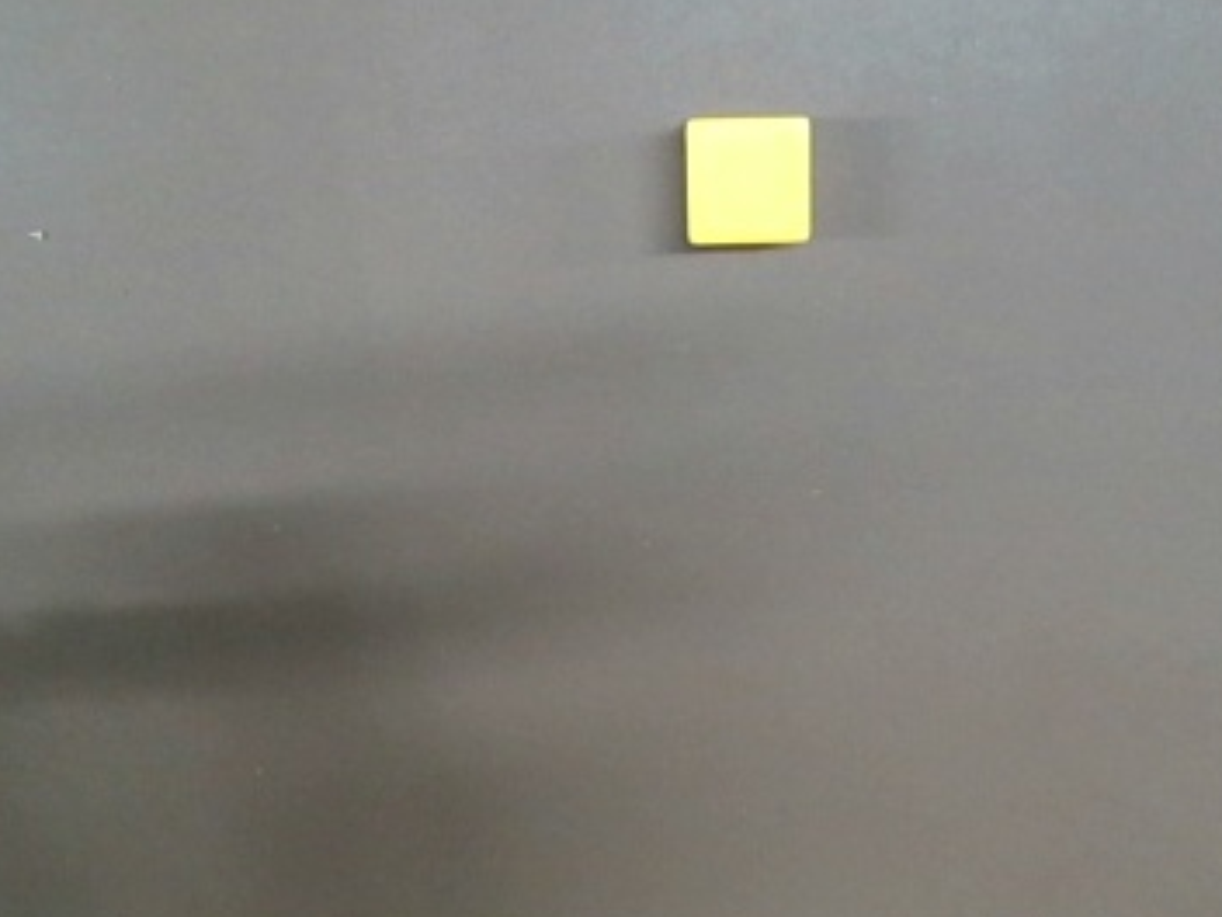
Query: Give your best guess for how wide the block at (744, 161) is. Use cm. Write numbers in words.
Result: Five centimetres.
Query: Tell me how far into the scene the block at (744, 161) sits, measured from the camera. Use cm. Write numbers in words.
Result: Fifty-four centimetres.
